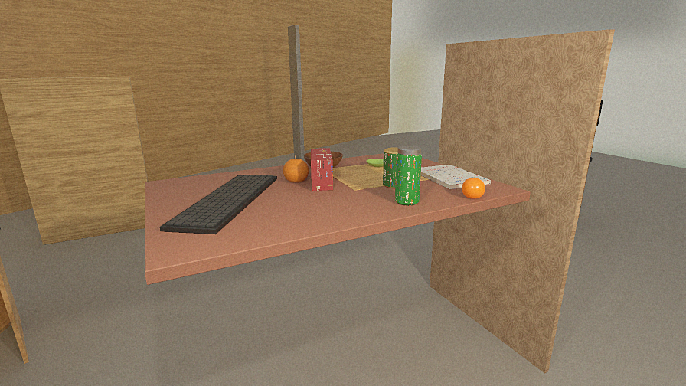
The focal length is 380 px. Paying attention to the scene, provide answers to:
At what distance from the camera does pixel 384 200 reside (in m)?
1.030

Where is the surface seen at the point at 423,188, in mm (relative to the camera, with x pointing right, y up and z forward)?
(237, 15, 1133)

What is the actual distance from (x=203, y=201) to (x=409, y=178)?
53.1 centimetres

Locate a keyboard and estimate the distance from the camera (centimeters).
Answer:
[220,205], 95.1 centimeters

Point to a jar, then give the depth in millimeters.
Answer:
(408, 175), 955 millimeters

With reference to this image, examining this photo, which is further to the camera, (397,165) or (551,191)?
(551,191)

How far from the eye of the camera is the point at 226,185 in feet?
3.658

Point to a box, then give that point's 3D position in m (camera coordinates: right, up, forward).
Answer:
(321,169), at (-0.060, 0.067, 1.094)

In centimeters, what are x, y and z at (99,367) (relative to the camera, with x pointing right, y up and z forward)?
(-92.4, -66.0, 144.7)

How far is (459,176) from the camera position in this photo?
119.5 centimetres

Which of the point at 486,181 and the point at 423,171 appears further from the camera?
the point at 423,171

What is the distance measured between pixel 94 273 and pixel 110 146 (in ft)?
2.759

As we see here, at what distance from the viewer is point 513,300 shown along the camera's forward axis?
4.854 ft

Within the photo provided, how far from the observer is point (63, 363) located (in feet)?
4.816

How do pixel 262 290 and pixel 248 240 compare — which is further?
pixel 262 290

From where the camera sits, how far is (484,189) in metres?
1.012

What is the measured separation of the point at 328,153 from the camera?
117.0 cm

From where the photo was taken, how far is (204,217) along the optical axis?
878 mm

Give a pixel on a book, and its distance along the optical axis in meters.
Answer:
(449,175), 1.204 meters

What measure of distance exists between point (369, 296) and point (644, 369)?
109.8 cm

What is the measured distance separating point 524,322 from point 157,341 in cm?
146.8
